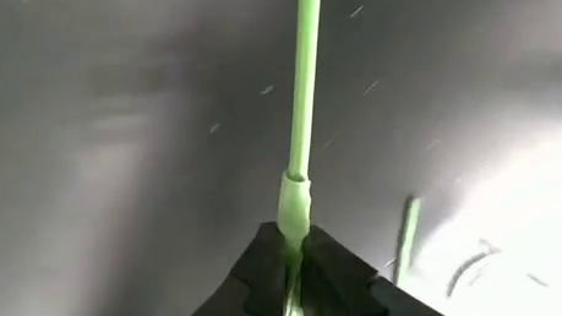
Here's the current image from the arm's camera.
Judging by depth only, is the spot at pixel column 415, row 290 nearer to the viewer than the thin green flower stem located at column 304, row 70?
No
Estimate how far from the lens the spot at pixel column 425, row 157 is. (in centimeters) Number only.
25.7
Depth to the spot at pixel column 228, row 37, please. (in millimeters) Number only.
207
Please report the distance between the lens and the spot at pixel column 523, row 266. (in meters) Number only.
0.306
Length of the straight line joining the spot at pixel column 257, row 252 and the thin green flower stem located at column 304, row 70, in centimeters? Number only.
4.2
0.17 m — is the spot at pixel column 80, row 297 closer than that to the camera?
No
